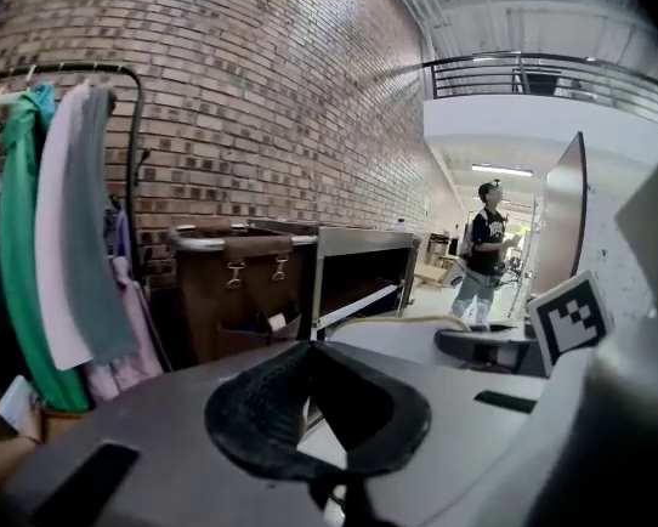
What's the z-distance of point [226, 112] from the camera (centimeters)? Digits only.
57.1
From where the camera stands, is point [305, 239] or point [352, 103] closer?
point [305, 239]
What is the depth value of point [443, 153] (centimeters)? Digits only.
303.5
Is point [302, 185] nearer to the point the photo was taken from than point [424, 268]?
Yep.
